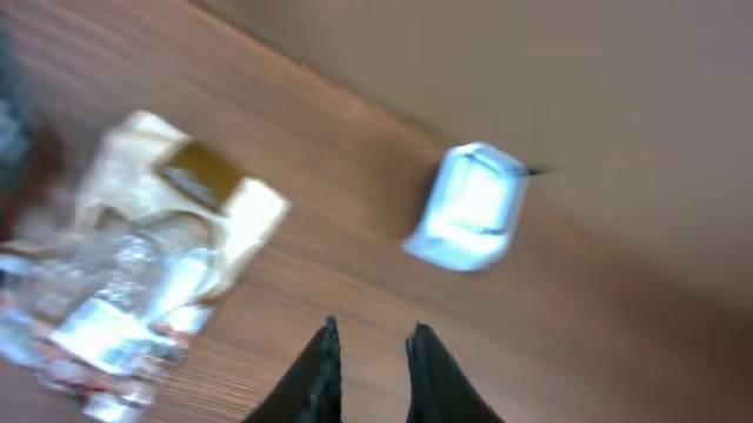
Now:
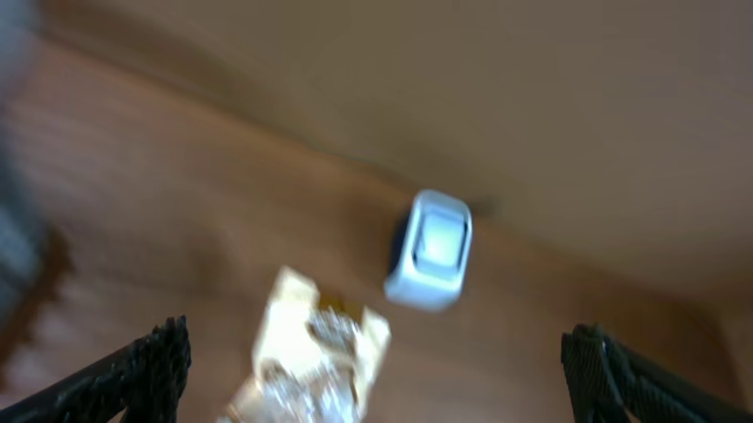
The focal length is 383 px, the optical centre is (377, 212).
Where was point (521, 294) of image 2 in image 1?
[556, 274]
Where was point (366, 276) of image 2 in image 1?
[388, 226]
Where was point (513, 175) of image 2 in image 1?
[565, 135]
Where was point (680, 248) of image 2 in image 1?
[745, 246]
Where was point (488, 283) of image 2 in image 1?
[521, 257]
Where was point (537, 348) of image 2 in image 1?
[567, 334]
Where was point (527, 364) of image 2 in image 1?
[556, 350]
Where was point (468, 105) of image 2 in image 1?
[528, 37]
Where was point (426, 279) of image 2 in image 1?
[456, 232]
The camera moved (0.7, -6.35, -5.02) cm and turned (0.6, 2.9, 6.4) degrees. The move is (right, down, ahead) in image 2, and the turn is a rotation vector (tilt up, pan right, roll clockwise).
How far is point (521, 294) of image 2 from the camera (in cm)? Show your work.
Match in image 1: (556, 274)
Lens distortion: small
Without the rotation = (556, 274) rotated by (-0.6, -2.9, -6.4) degrees = (539, 258)
Disparity in y = 258 - 294 = -36 px
Pixels from centre = 258 - 212 = 46 px
Depth = (focal length * move down - pixels from centre * move ahead) / disparity = (383 * (-6.35) - 46 * (-5.02)) / (-36) = (-2432.05 - (-230.92)) / (-36) = -2201.13 / (-36) = 61.1 cm
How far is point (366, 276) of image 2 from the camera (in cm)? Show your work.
Match in image 1: (388, 226)
Lens distortion: small
Without the rotation = (388, 226) rotated by (-0.6, -2.9, -6.4) degrees = (370, 230)
Disparity in y = 230 - 276 = -46 px
Pixels from centre = 230 - 212 = 18 px
Depth = (focal length * move down - pixels from centre * move ahead) / disparity = (383 * (-6.35) - 18 * (-5.02)) / (-46) = (-2432.05 - (-90.36)) / (-46) = -2341.69 / (-46) = 50.9 cm
